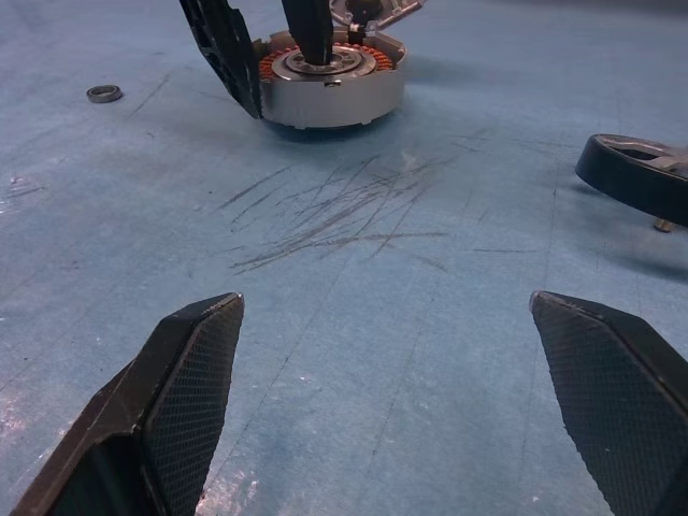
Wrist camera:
1. Work out how far the surface at column 269, row 304 is from the surface at column 183, row 388.
[A] 87 mm [B] 22 mm [C] 55 mm [D] 35 mm
A
2. Which one is closer to the lens, the surface at column 269, row 304 or the surface at column 183, row 388, in this image?
[A] the surface at column 183, row 388 [B] the surface at column 269, row 304
A
3. Compute the norm of the vector from the surface at column 254, row 331 to the surface at column 203, row 216.
[A] 70 mm [B] 99 mm
A
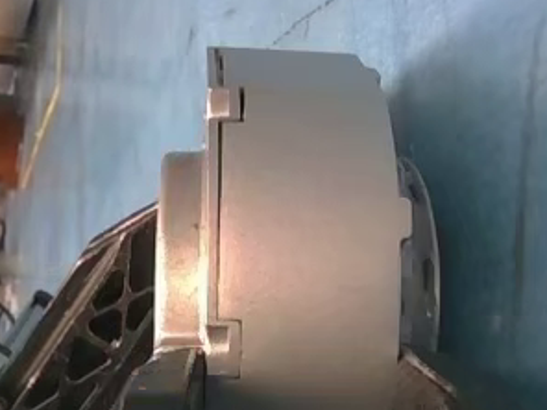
4. Work out how far the housing at pixel column 302, row 307 is from the surface at column 444, row 6.
[A] 42 mm [B] 82 mm
B
5. Which one is closer to the lens, the housing at pixel column 302, row 307 or the surface at column 470, row 150, in this image?
[A] the surface at column 470, row 150 [B] the housing at pixel column 302, row 307
B
6. Compute the norm of the vector from the surface at column 470, row 150 to the surface at column 281, row 89.
[A] 29 mm [B] 44 mm
B
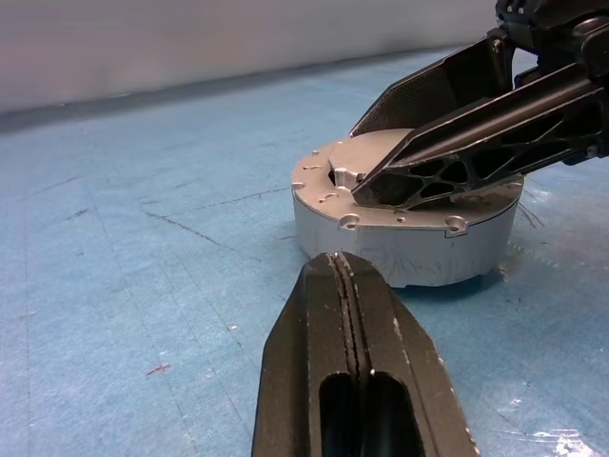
7. Work out how far the surface at column 118, row 412 is from the motor housing at pixel column 403, row 224.
[A] 179 mm [B] 46 mm [C] 114 mm [D] 72 mm
C
8. Which one is closer to the lens, the motor housing at pixel column 403, row 224 or the surface at column 273, row 191, in this image?
[A] the surface at column 273, row 191 [B] the motor housing at pixel column 403, row 224
B
9. Compute the norm of the vector from the surface at column 125, row 330 to the surface at column 25, row 403.
[A] 18 mm [B] 9 mm [C] 38 mm
C
